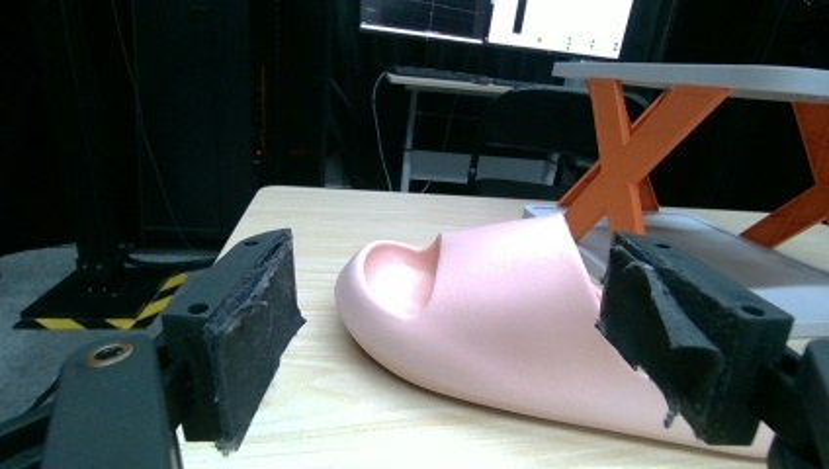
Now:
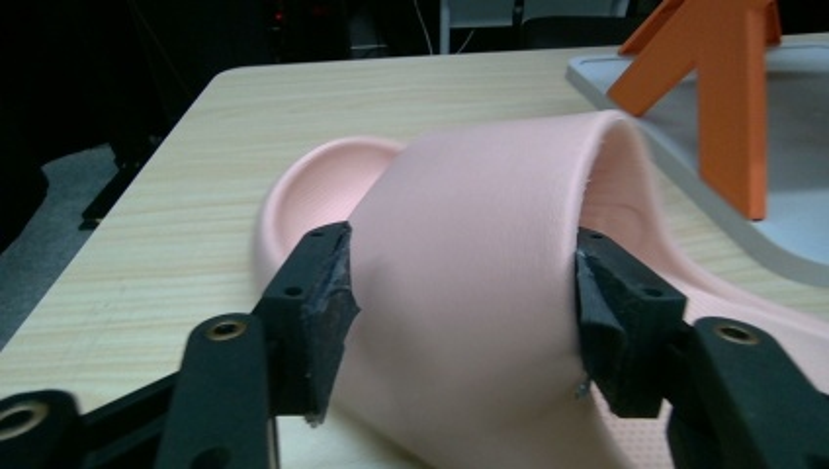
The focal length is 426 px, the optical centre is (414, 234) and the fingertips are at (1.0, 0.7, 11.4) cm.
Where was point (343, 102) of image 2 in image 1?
[366, 217]
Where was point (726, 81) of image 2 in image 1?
[623, 221]
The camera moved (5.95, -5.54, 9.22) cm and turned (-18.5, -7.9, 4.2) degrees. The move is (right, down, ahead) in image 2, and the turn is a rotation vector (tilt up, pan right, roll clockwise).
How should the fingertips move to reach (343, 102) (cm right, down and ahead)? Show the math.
In image 1: (366, 217)
Lens distortion: small
Without the rotation = (366, 217) rotated by (18.5, 7.9, -4.2) degrees = (418, 74)
Parallax in x = 418 - 343 = 75 px
Pixels from centre = 418 - 414 = 4 px
Depth = (focal length * move right - pixels from centre * move ahead) / parallax = (426 * 5.95 - 4 * 9.22) / 75 = (2534.7 - 36.88) / 75 = 2497.82 / 75 = 33.3 cm
Right of the camera = (x - centre x) * depth / focal length = (343 - 414) * 33.3 / 426 = -5.5 cm
Down from the camera = (y - centre y) * depth / focal length = (102 - 234) * 33.3 / 426 = -10.3 cm
Offset = (right, down, depth) - fingertips = (-5.5, -10.3, 33.3) - (1.0, 0.7, 11.4) = (-6.5, -11.0, 21.9) cm
Between the fingers? no
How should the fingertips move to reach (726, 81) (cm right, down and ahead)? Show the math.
In image 1: (623, 221)
Lens distortion: small
Without the rotation = (623, 221) rotated by (18.5, 7.9, -4.2) degrees = (715, 48)
Parallax in y = 48 - 81 = -33 px
Pixels from centre = 48 - 234 = -186 px
Depth = (focal length * move down - pixels from centre * move ahead) / parallax = (426 * (-5.54) - (-186) * 9.22) / (-33) = (-2360.04 - (-1714.92)) / (-33) = -645.12 / (-33) = 19.5 cm
Right of the camera ~ 14.5 cm
Down from the camera ~ -7.1 cm
Offset = (right, down, depth) - fingertips = (14.5, -7.1, 19.5) - (1.0, 0.7, 11.4) = (13.5, -7.8, 8.1) cm
Between the fingers? no
